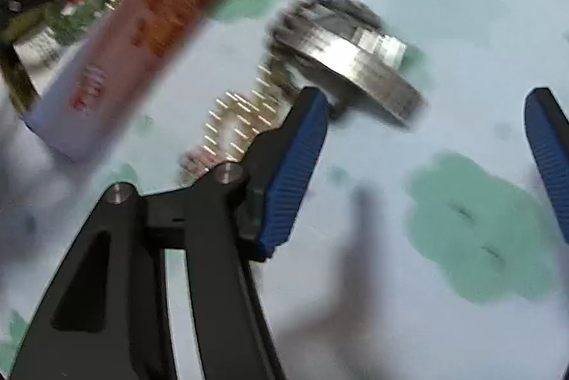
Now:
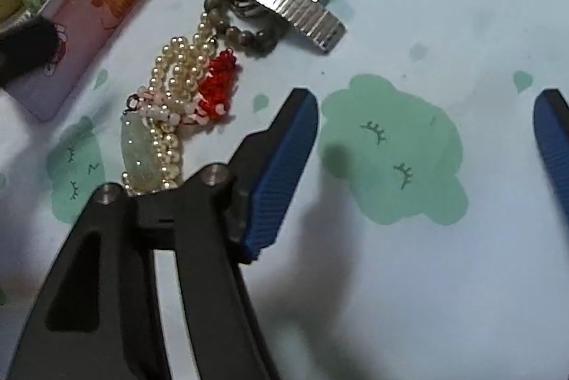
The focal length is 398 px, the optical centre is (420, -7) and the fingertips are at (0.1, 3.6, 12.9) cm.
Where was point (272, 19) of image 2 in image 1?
[346, 87]
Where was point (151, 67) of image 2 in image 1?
[203, 121]
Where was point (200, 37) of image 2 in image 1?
[259, 94]
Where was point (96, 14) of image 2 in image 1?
[136, 54]
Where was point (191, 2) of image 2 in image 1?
[246, 51]
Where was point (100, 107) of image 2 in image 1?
[147, 159]
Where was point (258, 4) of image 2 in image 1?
[329, 69]
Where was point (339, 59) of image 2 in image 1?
[420, 134]
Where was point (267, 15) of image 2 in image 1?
[340, 82]
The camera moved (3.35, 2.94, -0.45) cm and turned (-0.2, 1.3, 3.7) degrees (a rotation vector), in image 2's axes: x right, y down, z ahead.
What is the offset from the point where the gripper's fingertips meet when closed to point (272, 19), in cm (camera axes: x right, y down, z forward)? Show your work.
Same point in image 1: (346, 87)
Lens distortion: small
With the camera's turn undone = (346, 87) rotated by (0.2, -1.3, -3.7) degrees = (343, 91)
Disparity in y = 91 - 19 = 72 px
Pixels from centre = 91 - (-7) = 98 px
Depth = (focal length * move down - pixels from centre * move ahead) / disparity = (398 * 2.94 - 98 * (-0.45)) / 72 = (1170.12 - (-44.1)) / 72 = 1214.22 / 72 = 16.9 cm
Right of the camera ≈ -6.6 cm
Down from the camera ≈ 1.1 cm
Offset = (right, down, depth) - fingertips = (-6.6, 1.1, 16.9) - (0.1, 3.6, 12.9) = (-6.7, -2.5, 4.0) cm
Would the fingertips close on that exact spot? no
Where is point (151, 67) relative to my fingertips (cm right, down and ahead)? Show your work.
Same point in image 1: (203, 121)
Lens distortion: too large to triangulate
Estimated depth ≈ 16.6 cm
Right of the camera ≈ -13.7 cm
Down from the camera ≈ 3.7 cm
Offset = (right, down, depth) - fingertips = (-13.7, 3.7, 16.6) - (0.1, 3.6, 12.9) = (-13.8, 0.1, 3.7) cm
Would the fingertips close on that exact spot? no
